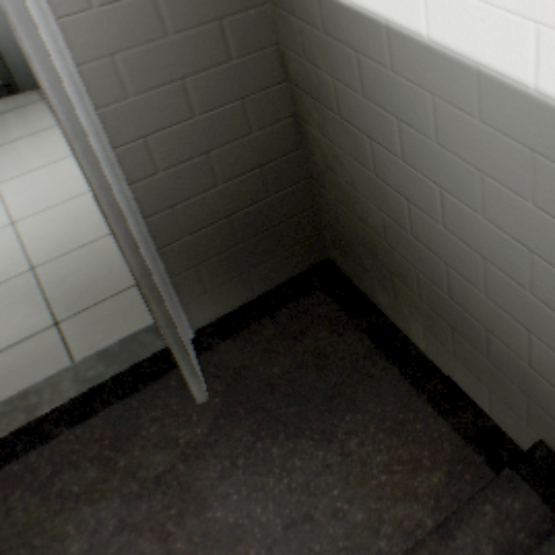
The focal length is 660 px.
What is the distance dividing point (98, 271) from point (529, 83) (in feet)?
9.11

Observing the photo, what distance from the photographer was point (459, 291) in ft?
7.36

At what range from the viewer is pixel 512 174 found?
162 cm

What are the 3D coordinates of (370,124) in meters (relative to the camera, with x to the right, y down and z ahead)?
(0.32, -0.53, 2.23)

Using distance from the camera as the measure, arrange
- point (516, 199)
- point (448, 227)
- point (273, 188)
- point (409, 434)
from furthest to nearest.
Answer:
point (273, 188)
point (409, 434)
point (448, 227)
point (516, 199)

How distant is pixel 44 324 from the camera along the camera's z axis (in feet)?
11.5

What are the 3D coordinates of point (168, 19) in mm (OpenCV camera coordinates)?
(-370, -916, 2373)

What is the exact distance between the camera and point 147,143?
8.57ft

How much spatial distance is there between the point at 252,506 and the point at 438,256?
111 cm

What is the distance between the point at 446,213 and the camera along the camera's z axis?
204 centimetres

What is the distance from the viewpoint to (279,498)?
8.36ft

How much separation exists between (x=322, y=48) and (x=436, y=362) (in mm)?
1360

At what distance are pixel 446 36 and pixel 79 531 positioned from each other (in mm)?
2136

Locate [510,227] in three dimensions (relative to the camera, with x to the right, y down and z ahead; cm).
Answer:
(65, -14, 175)

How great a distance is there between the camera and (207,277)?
122 inches

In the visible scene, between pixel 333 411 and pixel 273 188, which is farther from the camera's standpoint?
pixel 273 188

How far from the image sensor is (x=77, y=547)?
2638 millimetres

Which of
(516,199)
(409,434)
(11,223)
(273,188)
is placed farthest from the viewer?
(11,223)

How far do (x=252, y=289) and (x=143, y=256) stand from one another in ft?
3.12

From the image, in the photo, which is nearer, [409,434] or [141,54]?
[141,54]

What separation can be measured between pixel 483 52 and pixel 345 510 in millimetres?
1671

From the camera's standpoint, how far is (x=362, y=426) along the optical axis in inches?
105

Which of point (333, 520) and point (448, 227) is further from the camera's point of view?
point (333, 520)
